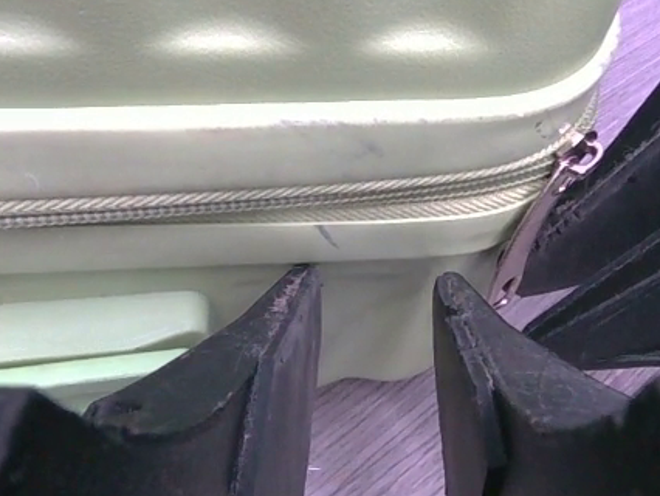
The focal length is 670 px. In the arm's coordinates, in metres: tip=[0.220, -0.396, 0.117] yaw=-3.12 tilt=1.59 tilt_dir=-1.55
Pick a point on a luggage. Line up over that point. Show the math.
Luggage: at (143, 67)
Going straight down, the gripper lands at: (375, 287)
Error right in the image ≈ -0.043 m
Error up in the image ≈ -0.004 m
Image right, in the arm's axes = (cos(yaw), sin(yaw)) = (cos(-3.12), sin(-3.12)) = (-1.000, -0.022)
Image up, in the arm's axes = (-sin(yaw), cos(yaw)) = (0.022, -1.000)
Move = error right · image right + error up · image up = -0.043 · (-1.000, -0.022) + (-0.004) · (0.022, -1.000) = (0.043, 0.005) m
New position = tip + move = (0.220, -0.396) + (0.043, 0.005) = (0.263, -0.391) m
Length of the move = √(0.043² + 0.005²) = 0.043 m
Lined up to begin with (within 0.02 m)? 0.043 ≥ 0.02, so no
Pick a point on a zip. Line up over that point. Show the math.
Zip: at (490, 188)
Going straight down, the gripper lands at: (375, 287)
Error right in the image ≈ 0.018 m
Error up in the image ≈ 0.006 m
Image right, in the arm's axes = (cos(yaw), sin(yaw)) = (cos(-3.12), sin(-3.12)) = (-1.000, -0.022)
Image up, in the arm's axes = (-sin(yaw), cos(yaw)) = (0.022, -1.000)
Move = error right · image right + error up · image up = 0.018 · (-1.000, -0.022) + 0.006 · (0.022, -1.000) = (-0.018, -0.006) m
New position = tip + move = (0.220, -0.396) + (-0.018, -0.006) = (0.202, -0.402) m
Length of the move = √((-0.018)² + (-0.006)²) = 0.019 m
Lined up to begin with (within 0.02 m)? 0.019 < 0.02, so yes
